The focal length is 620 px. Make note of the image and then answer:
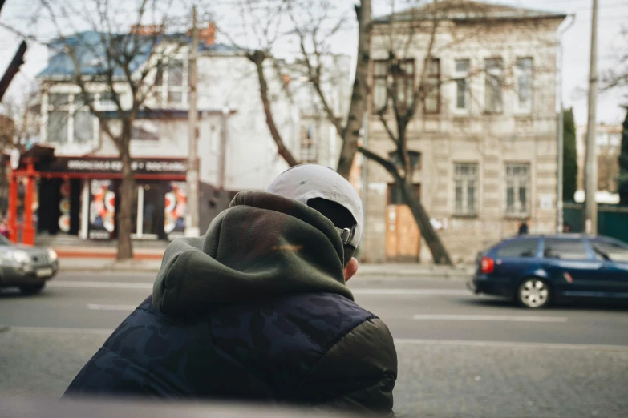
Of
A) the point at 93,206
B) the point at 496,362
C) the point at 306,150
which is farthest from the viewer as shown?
the point at 306,150

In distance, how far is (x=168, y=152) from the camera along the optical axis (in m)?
30.4

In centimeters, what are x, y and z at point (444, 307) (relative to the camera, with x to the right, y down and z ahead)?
(255, 191, 1212)

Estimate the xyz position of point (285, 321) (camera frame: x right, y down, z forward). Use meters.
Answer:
(-0.06, 0.26, 1.44)

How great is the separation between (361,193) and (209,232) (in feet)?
86.9

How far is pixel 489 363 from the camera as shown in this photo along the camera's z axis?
6.84 metres

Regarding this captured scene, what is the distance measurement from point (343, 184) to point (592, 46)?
19475 mm

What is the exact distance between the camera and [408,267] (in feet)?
75.6

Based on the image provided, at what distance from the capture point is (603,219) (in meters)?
25.1

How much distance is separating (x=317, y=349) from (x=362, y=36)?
16887 millimetres

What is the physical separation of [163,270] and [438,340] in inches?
280

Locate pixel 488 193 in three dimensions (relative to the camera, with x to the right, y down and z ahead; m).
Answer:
(7.16, -0.64, 25.59)

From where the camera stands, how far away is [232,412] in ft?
2.71

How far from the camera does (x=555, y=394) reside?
5.64 m

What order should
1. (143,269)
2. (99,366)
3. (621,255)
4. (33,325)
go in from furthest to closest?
(143,269)
(621,255)
(33,325)
(99,366)

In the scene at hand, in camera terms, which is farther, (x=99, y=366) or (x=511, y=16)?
(x=511, y=16)

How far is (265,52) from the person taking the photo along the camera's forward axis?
19.4m

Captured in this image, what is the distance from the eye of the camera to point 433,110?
2644 cm

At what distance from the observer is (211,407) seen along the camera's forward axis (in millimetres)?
842

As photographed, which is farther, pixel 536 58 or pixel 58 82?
pixel 536 58

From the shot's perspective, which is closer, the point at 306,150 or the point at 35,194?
the point at 35,194

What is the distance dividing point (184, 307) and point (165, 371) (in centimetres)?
15

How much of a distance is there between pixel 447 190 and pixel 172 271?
24910 millimetres
